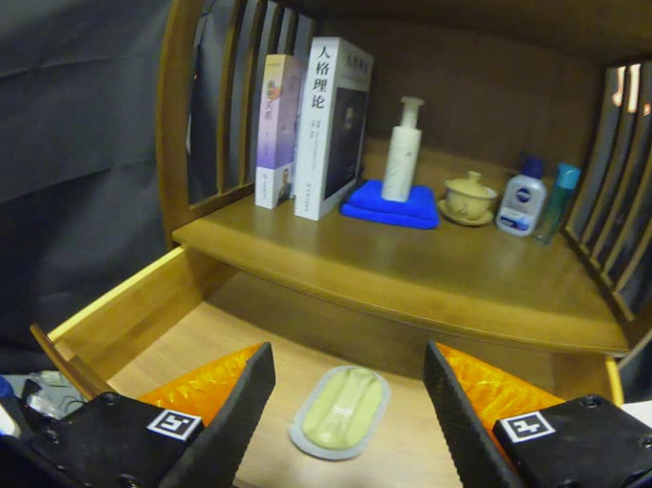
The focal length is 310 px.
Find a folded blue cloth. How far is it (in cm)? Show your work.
Pixel: (392, 205)
Endpoints: (348, 198), (435, 209)
Apparent span = √((435 - 348)² + (209 - 198)²) = 88 px
True span ≈ 12.3 cm
Depth = focal length × true span / apparent span = 310 × 12.3 / 88 = 43.3 cm
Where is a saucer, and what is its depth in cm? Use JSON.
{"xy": [478, 222], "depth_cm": 43.4}
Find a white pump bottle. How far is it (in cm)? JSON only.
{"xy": [402, 151], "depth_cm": 43.9}
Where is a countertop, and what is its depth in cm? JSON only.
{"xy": [427, 274], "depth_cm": 31.3}
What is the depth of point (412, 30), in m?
0.44
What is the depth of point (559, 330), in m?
0.23
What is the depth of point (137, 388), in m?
0.21
